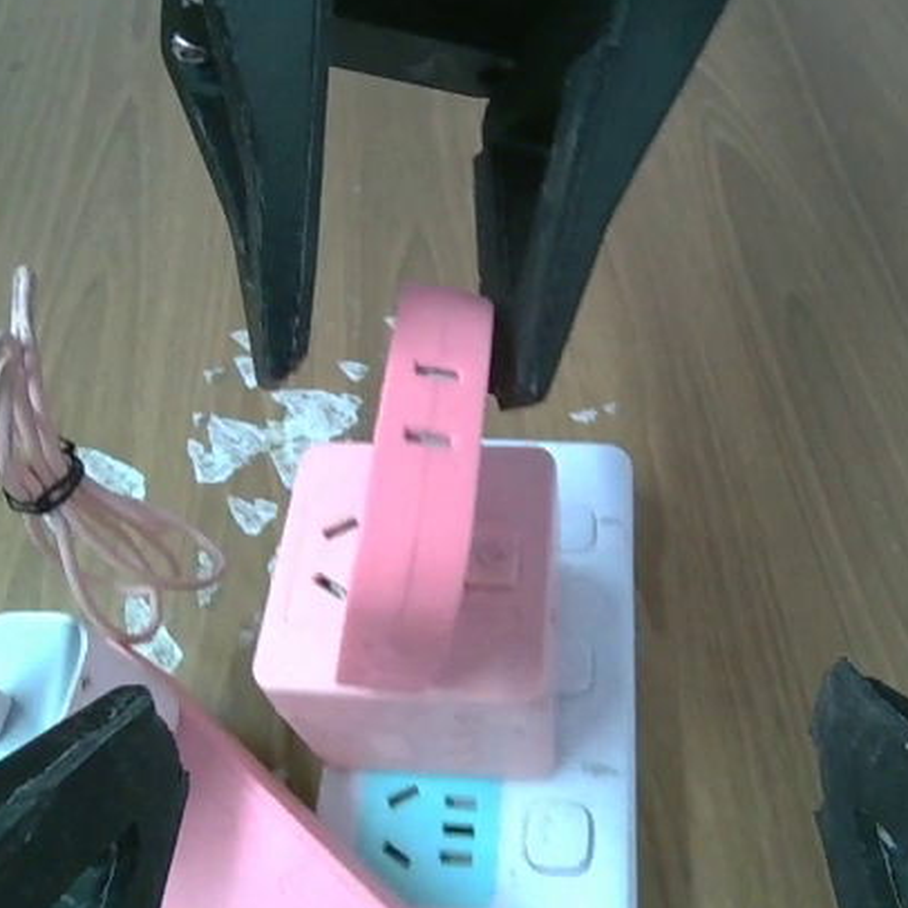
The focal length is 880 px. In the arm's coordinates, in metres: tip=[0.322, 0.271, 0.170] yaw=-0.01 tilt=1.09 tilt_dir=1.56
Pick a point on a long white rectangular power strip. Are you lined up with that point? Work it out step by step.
Long white rectangular power strip: at (522, 866)
Spot straight below the gripper: (504, 905)
Error right in the image ≈ 0.005 m
Error up in the image ≈ 0.008 m
Image right, in the arm's axes = (cos(yaw), sin(yaw)) = (cos(-0.01), sin(-0.01)) = (1.000, -0.010)
Image up, in the arm's axes = (-sin(yaw), cos(yaw)) = (0.010, 1.000)
Move = error right × image right + error up × image up = 0.005 × (1.000, -0.010) + 0.008 × (0.010, 1.000) = (0.005, 0.008) m
New position = tip + move = (0.322, 0.271) + (0.005, 0.008) = (0.327, 0.279) m
Length of the move = √(0.005² + 0.008²) = 0.009 m
Lined up (within 0.02 m)? 0.009 < 0.02, so yes
